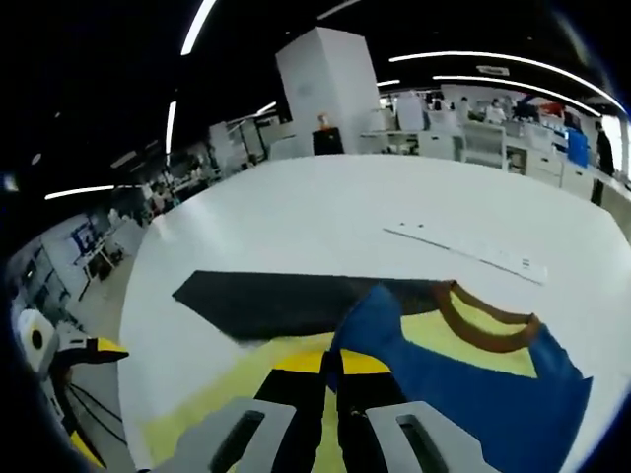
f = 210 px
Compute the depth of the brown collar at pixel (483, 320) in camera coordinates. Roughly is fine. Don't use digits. one hundred seventy-one millimetres
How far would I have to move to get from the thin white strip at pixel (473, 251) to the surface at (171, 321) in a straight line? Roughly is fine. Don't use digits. five hundred sixteen millimetres
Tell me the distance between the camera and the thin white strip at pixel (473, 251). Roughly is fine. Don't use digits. two hundred sixty-four millimetres
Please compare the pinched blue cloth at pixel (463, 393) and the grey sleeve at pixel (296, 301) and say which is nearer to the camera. the pinched blue cloth
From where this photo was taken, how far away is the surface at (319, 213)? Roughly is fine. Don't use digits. four hundred eighty-two millimetres
